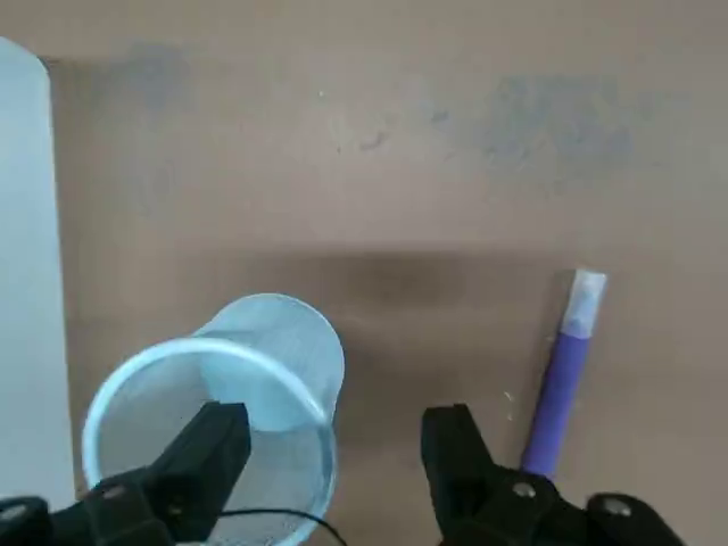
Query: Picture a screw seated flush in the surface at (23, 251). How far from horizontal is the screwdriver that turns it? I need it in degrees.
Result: 24
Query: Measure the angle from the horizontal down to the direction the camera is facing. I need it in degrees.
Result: 81
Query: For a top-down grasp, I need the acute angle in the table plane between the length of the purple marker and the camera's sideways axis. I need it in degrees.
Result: 79
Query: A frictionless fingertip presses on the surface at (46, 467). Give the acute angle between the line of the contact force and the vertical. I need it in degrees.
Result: 85
